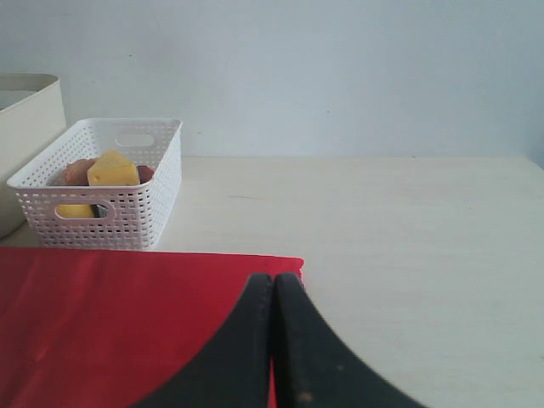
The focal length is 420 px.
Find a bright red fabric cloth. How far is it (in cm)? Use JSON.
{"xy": [100, 325], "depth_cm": 36.5}
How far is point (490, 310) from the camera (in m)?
0.396
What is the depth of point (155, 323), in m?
0.365
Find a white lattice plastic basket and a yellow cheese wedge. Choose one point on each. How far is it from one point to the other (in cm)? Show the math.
White lattice plastic basket: at (133, 224), depth ≈ 44.6 cm
Yellow cheese wedge: at (112, 169), depth ≈ 46.6 cm
Gap across the image ≈ 6.6 cm
Depth gap = 46.6 − 44.6 = 2.0 cm
Straight-line distance = √(gap across the image² + depth gap²) = √(6.6² + 2.0²) = 6.9 cm
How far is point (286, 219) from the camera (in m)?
0.533
